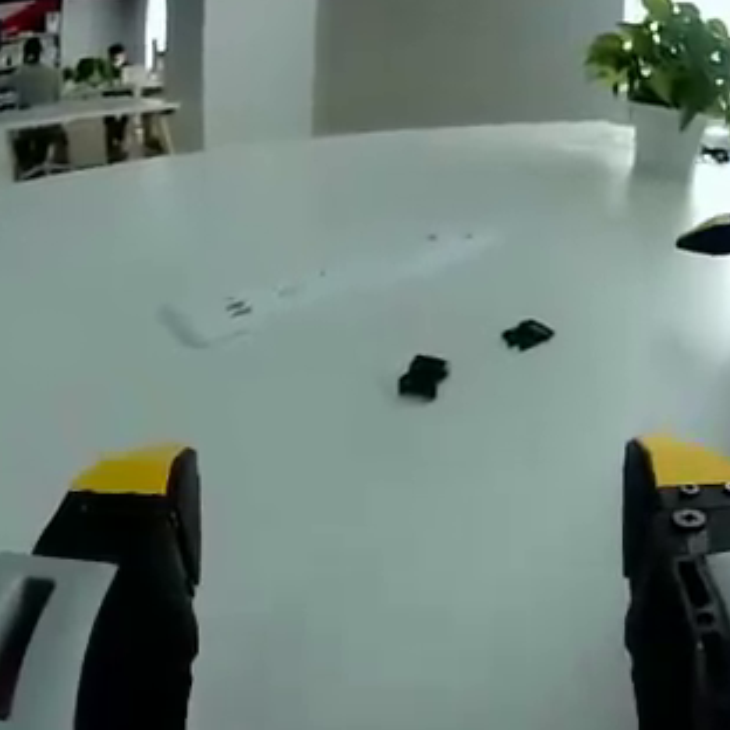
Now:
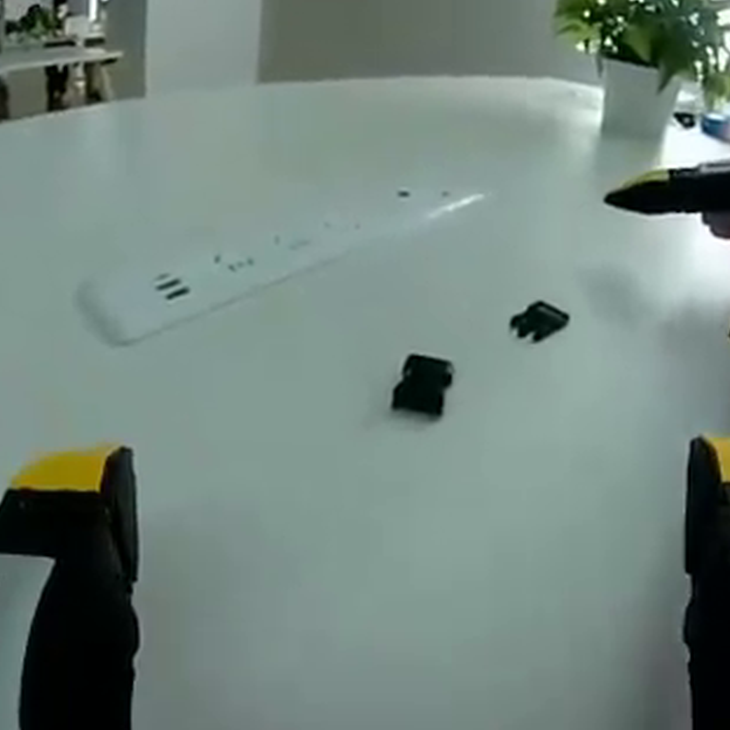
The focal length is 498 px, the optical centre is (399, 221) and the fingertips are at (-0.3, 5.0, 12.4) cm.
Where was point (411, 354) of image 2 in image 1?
[418, 354]
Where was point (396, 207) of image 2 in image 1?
[427, 246]
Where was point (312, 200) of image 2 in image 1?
[356, 241]
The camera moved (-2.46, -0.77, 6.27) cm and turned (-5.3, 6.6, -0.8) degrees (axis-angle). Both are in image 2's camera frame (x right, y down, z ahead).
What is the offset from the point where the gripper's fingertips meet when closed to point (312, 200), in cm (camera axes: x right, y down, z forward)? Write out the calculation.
Match in image 1: (356, 241)
Lens distortion: too large to triangulate
Depth ≈ 37.1 cm
Right of the camera = (x - centre x) · depth / focal length = (312 - 399) · 37.1 / 498 = -6.5 cm
Down from the camera = (y - centre y) · depth / focal length = (200 - 221) · 37.1 / 498 = -1.6 cm
From the fingertips = (right, down, depth) - fingertips = (-6.5, -1.6, 37.1) - (-0.3, 5.0, 12.4) = (-6.2, -6.6, 24.7) cm
If I closed now, would that point be between the fingertips? no
